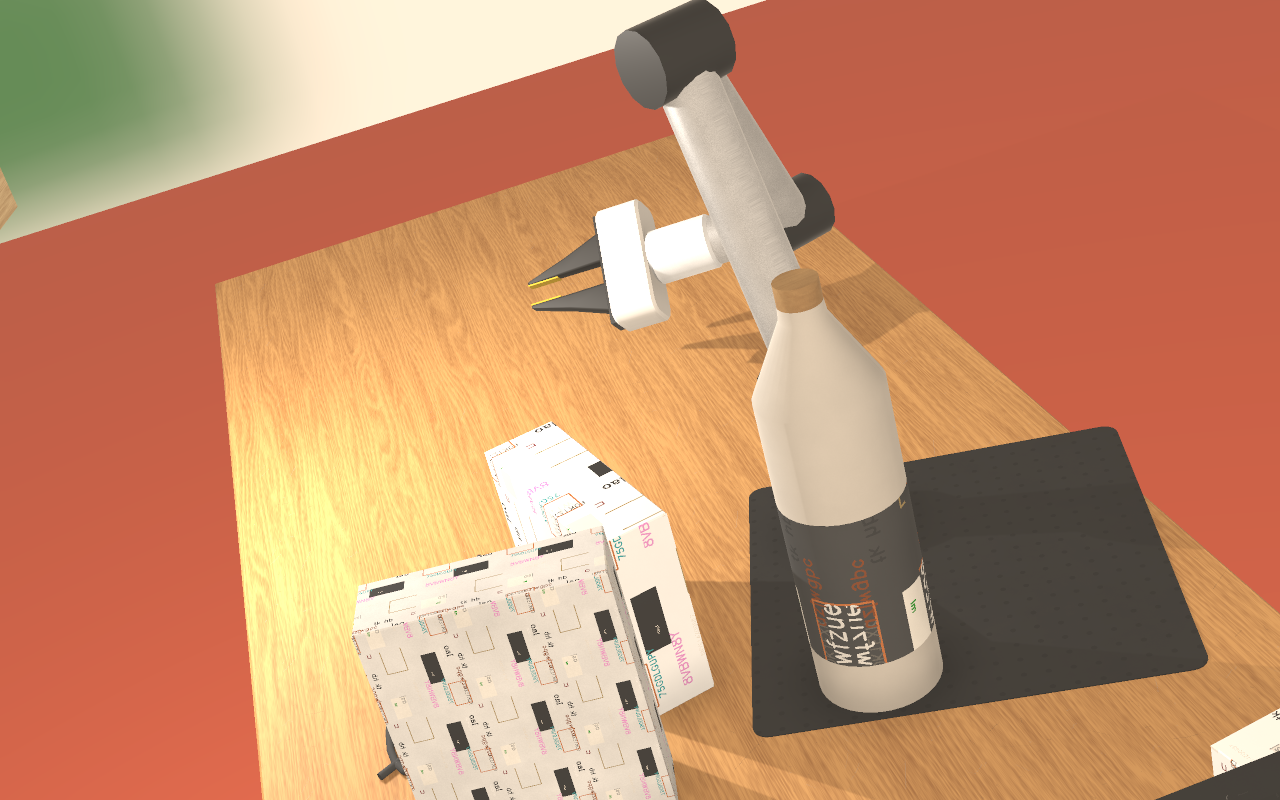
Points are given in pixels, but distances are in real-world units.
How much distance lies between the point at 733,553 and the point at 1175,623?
360 millimetres

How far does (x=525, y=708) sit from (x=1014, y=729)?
0.322 meters

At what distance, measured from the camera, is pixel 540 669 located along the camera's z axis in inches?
41.40

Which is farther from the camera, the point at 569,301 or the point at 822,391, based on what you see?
the point at 569,301

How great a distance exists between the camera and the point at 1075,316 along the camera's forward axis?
3266 mm

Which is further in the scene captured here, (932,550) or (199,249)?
(199,249)

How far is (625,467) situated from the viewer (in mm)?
1534

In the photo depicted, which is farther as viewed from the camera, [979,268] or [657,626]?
[979,268]

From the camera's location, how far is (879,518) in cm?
108.6

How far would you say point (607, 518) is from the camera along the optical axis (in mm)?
1166

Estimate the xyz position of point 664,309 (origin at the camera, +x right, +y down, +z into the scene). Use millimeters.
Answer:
(23, -85, 1582)

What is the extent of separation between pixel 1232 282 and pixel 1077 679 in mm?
2299

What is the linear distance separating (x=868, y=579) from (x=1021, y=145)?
3.161m

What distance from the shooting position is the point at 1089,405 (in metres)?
2.971

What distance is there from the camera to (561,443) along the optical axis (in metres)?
1.277

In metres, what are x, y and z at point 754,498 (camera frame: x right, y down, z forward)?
(0.097, 0.084, 1.433)

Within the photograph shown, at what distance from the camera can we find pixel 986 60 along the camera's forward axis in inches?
183.88
